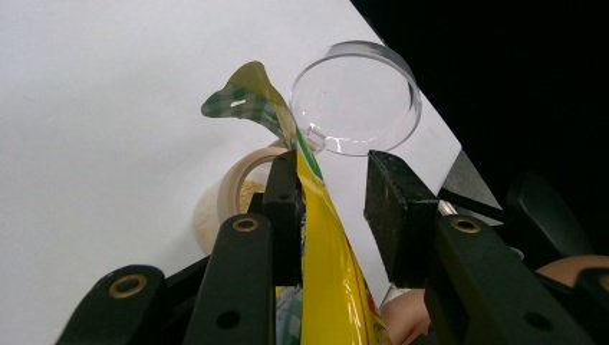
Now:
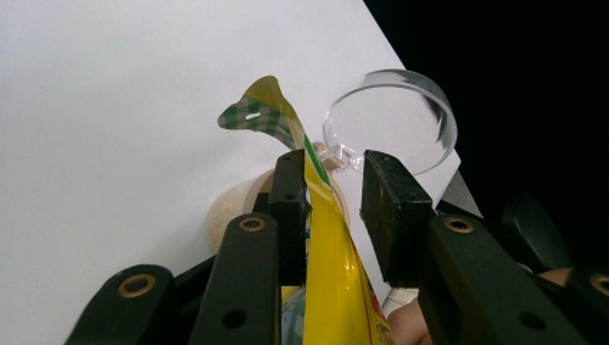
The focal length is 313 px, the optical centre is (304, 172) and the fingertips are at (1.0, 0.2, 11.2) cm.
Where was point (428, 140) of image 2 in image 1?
[398, 113]
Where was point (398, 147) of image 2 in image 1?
[369, 122]
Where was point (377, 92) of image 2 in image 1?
[342, 63]
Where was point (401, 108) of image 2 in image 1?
[368, 79]
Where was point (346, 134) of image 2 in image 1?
[315, 110]
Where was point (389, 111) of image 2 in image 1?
[357, 85]
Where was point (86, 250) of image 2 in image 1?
[74, 250]
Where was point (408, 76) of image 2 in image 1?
[373, 47]
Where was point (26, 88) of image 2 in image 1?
[10, 99]
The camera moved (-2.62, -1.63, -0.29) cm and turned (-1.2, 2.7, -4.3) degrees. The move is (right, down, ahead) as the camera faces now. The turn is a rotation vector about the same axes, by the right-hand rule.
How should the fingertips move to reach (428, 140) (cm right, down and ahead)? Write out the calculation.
In image 1: (398, 113)
Lens distortion: small
Corrected for the turn = (398, 113) rotated by (1.2, -2.7, 4.3) degrees = (387, 114)
Shift in x = 387 − 428 = -41 px
Pixels from centre = 387 − 304 = 83 px
Depth = (focal length × move right − pixels from centre × move ahead) / shift = (313 × (-2.62) − 83 × (-0.29)) / (-41) = (-820.06 − (-24.07)) / (-41) = -795.99 / (-41) = 19.4 cm
Right of the camera = (x − centre x) × depth / focal length = (428 − 304) × 19.4 / 313 = 7.7 cm
Down from the camera = (y − centre y) × depth / focal length = (140 − 172) × 19.4 / 313 = -2.0 cm
From the fingertips = (right, down, depth) − fingertips = (7.7, -2.0, 19.4) − (1.0, 0.2, 11.2) = (6.7, -2.2, 8.2) cm
Between the fingers? no
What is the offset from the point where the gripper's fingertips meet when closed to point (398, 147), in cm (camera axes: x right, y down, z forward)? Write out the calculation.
In image 1: (369, 122)
Lens distortion: small
Corrected for the turn = (369, 122) rotated by (1.2, -2.7, 4.3) degrees = (358, 120)
Shift in x = 358 − 398 = -40 px
Pixels from centre = 358 − 304 = 54 px
Depth = (focal length × move right − pixels from centre × move ahead) / shift = (313 × (-2.62) − 54 × (-0.29)) / (-40) = (-820.06 − (-15.66)) / (-40) = -804.4 / (-40) = 20.1 cm
Right of the camera = (x − centre x) × depth / focal length = (398 − 304) × 20.1 / 313 = 6.0 cm
Down from the camera = (y − centre y) × depth / focal length = (147 − 172) × 20.1 / 313 = -1.6 cm
From the fingertips = (right, down, depth) − fingertips = (6.0, -1.6, 20.1) − (1.0, 0.2, 11.2) = (5.0, -1.8, 8.9) cm
Between the fingers? no
